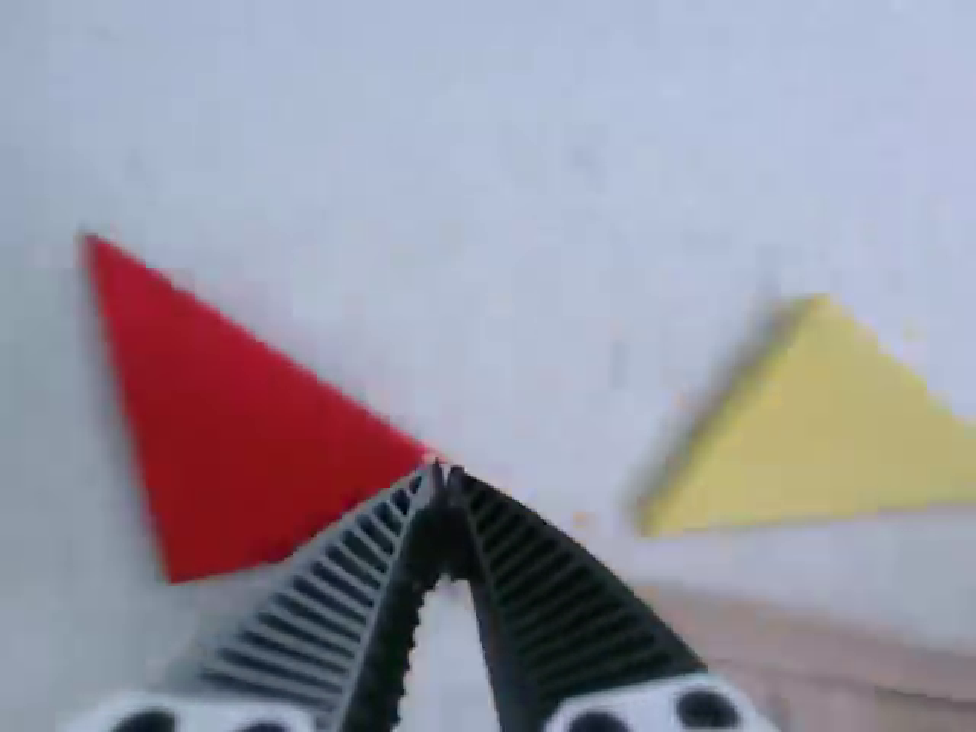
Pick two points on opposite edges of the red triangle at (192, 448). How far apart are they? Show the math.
Actual size ≈ 3.9 cm
Opposite edges: (147, 517), (262, 342)
Apparent size = sqrt((262 - 147)^2 + (517 - 342)^2) = 209 px
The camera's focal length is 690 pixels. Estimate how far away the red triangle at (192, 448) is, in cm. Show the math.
Depth = focal length * actual size / apparent size = 690 * 3.9 / 209 = 12.9 cm
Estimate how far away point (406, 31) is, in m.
0.15
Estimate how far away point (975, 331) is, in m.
0.17
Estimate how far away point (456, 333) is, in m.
0.15
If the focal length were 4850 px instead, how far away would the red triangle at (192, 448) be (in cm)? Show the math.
Depth = focal length * actual size / apparent size = 4850 * 3.9 / 209 = 90.5 cm
